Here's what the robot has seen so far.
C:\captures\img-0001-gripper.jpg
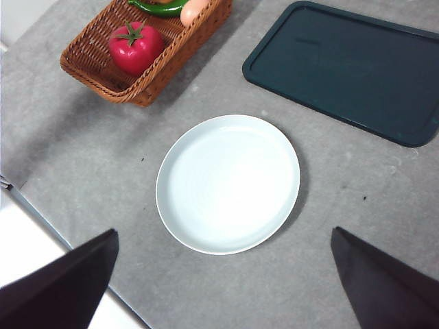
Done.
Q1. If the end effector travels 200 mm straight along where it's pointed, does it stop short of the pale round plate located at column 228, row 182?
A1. Yes

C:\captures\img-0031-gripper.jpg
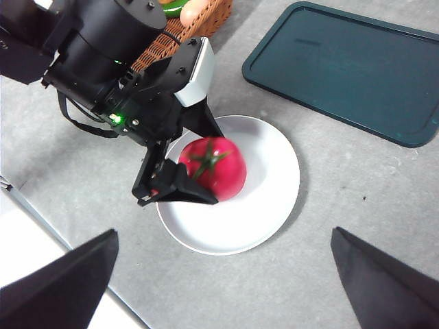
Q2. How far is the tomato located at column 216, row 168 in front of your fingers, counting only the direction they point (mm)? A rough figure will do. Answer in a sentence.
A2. The axial distance from the jaws to the tomato located at column 216, row 168 is 210 mm.

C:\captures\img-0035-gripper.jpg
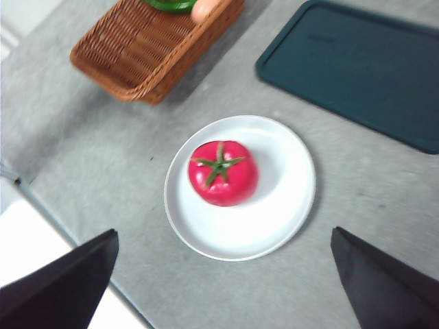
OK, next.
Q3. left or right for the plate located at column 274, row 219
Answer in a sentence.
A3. Aligning the TCP with the plate located at column 274, row 219 requires a shift to the right.

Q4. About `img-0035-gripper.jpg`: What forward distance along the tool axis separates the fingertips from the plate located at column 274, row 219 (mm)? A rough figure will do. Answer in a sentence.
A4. Only counting the approach direction, the plate located at column 274, row 219 is forward of the fingertip plane by 202 mm.

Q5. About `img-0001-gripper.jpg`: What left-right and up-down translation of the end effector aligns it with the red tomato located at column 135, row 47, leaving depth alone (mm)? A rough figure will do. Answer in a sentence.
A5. To center the red tomato located at column 135, row 47 on the tool axis, the gripper moves 133 mm left and 67 mm up.

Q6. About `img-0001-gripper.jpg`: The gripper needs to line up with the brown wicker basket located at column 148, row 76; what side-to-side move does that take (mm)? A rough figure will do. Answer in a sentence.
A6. For the fingers to line up with the brown wicker basket located at column 148, row 76, the hand should shift 109 mm left.

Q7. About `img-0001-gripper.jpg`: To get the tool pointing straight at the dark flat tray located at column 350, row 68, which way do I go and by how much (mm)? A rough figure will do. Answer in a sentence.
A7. The alignment correction needed for the dark flat tray located at column 350, row 68 in the gripper frame is 167 mm right and 40 mm up.

